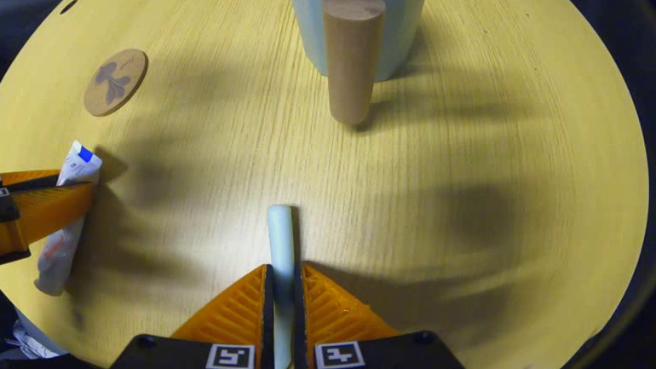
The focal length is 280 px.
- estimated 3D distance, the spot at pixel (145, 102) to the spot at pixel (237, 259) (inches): 6.2
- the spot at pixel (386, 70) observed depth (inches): 6.1
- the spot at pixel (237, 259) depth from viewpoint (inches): 5.8
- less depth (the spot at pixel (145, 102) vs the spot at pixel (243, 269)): spot at pixel (243, 269)
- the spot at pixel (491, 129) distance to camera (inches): 6.3
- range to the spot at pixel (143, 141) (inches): 6.5
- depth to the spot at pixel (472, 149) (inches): 6.2
